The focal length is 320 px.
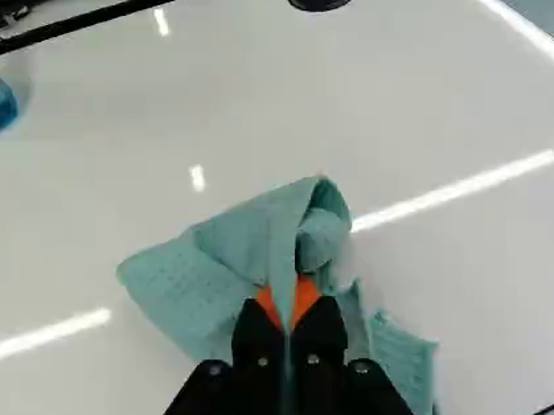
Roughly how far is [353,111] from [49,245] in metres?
0.305

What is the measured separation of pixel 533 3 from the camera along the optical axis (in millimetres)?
1761

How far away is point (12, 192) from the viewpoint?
0.313 meters

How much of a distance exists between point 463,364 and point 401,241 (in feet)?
0.302

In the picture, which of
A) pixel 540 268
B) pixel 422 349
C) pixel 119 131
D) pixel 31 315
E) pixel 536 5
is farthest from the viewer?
pixel 536 5

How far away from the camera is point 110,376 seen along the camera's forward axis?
20.8 centimetres

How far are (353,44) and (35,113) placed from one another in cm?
37.7

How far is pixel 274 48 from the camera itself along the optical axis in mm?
396

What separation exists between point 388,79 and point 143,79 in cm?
27.9

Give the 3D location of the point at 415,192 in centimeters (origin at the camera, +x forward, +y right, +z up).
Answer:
(26.2, 11.6, 1.2)

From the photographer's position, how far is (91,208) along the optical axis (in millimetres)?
292

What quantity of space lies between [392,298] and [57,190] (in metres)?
0.314

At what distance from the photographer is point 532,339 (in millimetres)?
190

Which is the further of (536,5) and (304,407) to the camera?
(536,5)

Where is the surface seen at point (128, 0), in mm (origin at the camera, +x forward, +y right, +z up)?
(491, -216, 302)

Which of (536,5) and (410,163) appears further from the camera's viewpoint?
(536,5)

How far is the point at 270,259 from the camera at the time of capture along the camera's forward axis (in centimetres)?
15.8

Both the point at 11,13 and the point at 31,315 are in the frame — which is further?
the point at 11,13

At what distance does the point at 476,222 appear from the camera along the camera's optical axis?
0.241m

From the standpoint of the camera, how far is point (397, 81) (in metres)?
0.341

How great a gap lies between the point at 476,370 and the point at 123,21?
0.571m

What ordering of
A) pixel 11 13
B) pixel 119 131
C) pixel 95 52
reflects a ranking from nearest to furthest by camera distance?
pixel 119 131 → pixel 95 52 → pixel 11 13

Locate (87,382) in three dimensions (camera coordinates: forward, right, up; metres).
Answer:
(0.207, -0.128, -0.119)
